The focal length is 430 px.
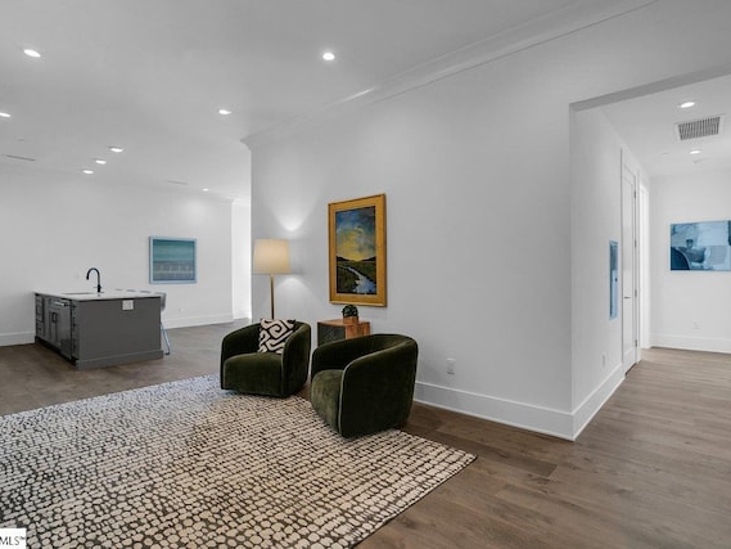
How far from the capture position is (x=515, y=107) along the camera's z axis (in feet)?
10.7

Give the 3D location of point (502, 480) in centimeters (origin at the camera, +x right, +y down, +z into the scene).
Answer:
(81, 120, 248)

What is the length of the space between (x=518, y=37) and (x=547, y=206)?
1283 mm

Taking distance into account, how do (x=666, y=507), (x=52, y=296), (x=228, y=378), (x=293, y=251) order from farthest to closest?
(x=52, y=296) → (x=293, y=251) → (x=228, y=378) → (x=666, y=507)

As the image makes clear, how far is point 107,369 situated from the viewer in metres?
5.48

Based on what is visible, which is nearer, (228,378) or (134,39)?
(134,39)

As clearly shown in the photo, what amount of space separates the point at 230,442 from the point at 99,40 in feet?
10.5

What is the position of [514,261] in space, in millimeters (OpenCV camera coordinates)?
(1162, -100, 3292)

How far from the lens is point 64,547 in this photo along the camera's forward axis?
1.90 m

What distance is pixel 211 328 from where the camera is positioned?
9.07m

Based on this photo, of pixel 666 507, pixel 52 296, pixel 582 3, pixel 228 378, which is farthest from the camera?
pixel 52 296

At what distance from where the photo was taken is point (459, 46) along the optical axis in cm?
339

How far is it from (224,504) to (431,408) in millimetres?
2026

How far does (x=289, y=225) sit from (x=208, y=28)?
7.81ft

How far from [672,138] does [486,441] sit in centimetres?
425

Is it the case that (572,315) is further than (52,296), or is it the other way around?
(52,296)

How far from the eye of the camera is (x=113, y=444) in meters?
3.04

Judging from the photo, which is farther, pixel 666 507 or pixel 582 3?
pixel 582 3

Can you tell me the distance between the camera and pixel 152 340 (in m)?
6.09

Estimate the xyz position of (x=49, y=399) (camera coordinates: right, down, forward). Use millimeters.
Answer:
(-3070, 1211, 4199)

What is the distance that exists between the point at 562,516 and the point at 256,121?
483cm

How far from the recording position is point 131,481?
2477mm

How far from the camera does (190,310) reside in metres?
9.48
